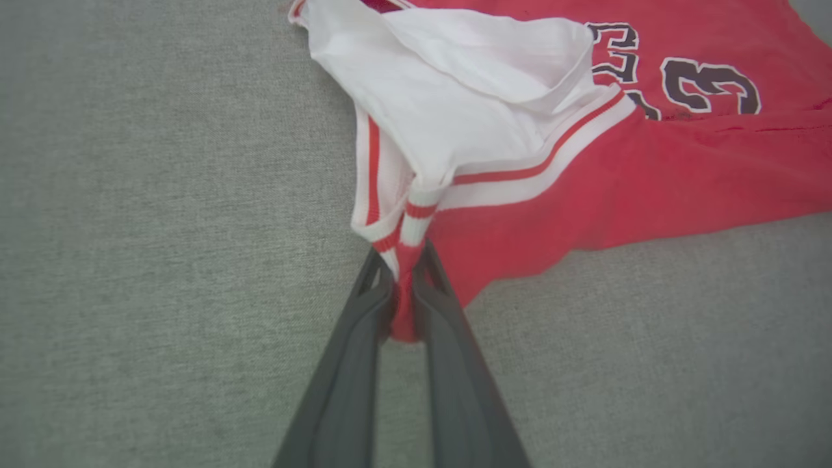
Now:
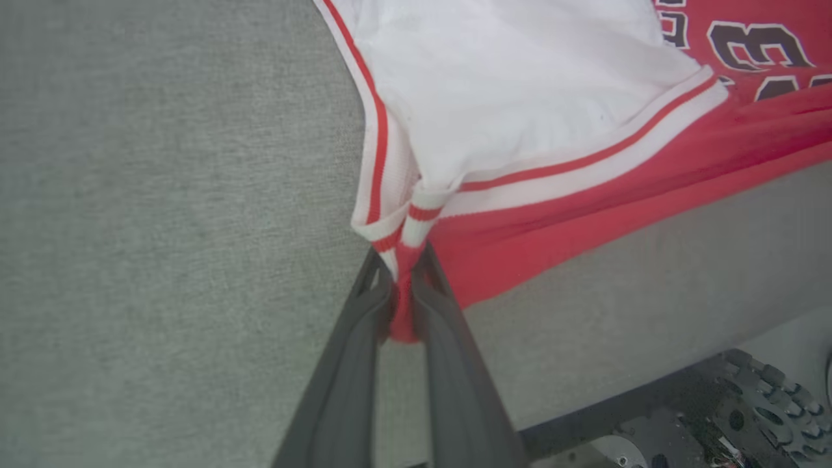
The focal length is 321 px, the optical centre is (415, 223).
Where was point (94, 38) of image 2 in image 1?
[124, 201]
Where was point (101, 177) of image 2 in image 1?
[117, 361]
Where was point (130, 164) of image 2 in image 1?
[149, 347]
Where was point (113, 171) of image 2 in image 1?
[131, 354]
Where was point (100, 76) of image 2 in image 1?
[127, 245]
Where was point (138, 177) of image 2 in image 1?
[156, 363]
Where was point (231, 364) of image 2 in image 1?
out of view
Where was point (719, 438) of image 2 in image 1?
out of view
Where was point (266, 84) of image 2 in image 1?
[298, 261]
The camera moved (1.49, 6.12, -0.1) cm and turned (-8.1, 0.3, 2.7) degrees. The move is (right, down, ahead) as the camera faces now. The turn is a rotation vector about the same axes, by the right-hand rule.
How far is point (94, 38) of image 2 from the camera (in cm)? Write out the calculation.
In image 1: (124, 201)
Lens distortion: too large to triangulate
Depth by eye ≈ 13.5 cm
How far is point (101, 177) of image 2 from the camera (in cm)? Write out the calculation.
In image 1: (117, 361)
Lens distortion: too large to triangulate
Depth by eye ≈ 12.6 cm
